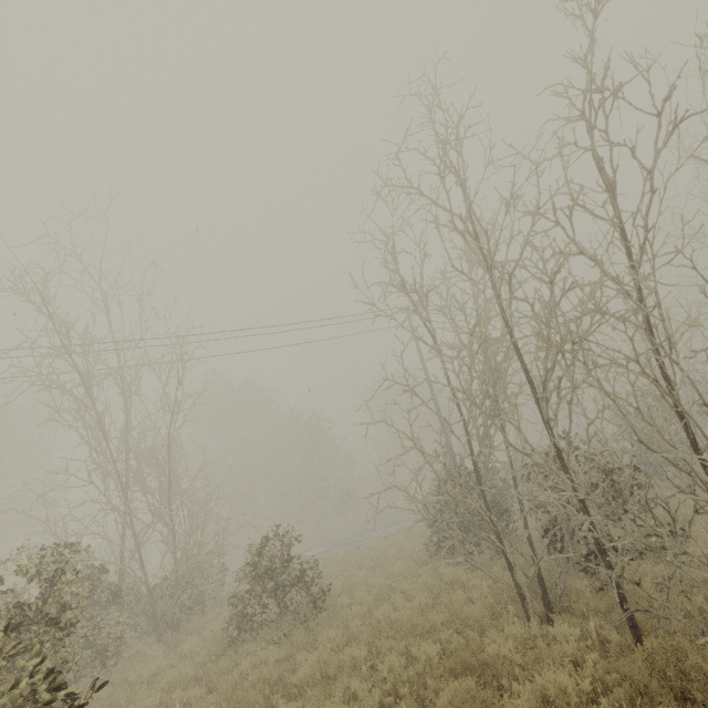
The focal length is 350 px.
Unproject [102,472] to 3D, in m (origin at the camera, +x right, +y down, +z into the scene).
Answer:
(-9.25, 4.37, 13.02)

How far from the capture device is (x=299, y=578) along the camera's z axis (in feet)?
36.4

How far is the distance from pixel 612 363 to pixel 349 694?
6.96m

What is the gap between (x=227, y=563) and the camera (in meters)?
30.0

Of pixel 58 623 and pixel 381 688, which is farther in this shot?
pixel 381 688

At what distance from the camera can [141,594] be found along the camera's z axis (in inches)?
503

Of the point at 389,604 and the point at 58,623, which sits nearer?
the point at 58,623

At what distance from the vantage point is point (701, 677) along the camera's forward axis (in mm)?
4172

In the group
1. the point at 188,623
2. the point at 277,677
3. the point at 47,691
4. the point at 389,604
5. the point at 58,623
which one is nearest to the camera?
the point at 47,691

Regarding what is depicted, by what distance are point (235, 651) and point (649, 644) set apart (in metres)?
9.63

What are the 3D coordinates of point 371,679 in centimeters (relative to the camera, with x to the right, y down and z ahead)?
(31, 592, 644)

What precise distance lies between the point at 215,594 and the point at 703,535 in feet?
55.6

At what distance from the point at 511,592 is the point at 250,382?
32181 mm

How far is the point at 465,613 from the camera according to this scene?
7.15m

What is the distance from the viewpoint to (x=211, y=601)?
14.9 m

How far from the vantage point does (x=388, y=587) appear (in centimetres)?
1055

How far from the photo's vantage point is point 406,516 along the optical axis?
105 feet

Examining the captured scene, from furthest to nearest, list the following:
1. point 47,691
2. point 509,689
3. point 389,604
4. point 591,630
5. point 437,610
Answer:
point 389,604 → point 437,610 → point 591,630 → point 509,689 → point 47,691

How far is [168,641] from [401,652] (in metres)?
9.11

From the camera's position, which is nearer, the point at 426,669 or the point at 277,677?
the point at 426,669

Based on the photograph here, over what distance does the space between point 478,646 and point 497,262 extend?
7.18 metres
